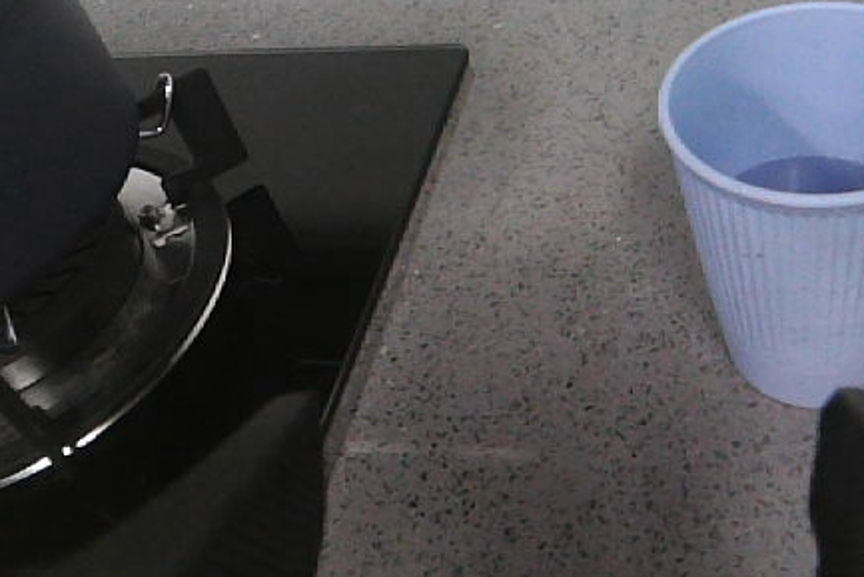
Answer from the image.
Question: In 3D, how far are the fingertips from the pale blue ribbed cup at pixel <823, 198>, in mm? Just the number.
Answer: 130

